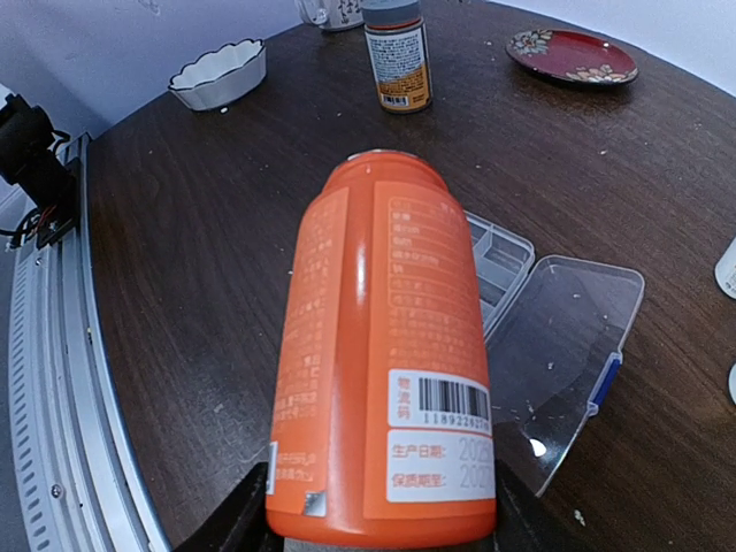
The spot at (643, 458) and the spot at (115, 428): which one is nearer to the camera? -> the spot at (643, 458)
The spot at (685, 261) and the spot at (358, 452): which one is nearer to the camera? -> the spot at (358, 452)
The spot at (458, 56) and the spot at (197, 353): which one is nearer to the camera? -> the spot at (197, 353)
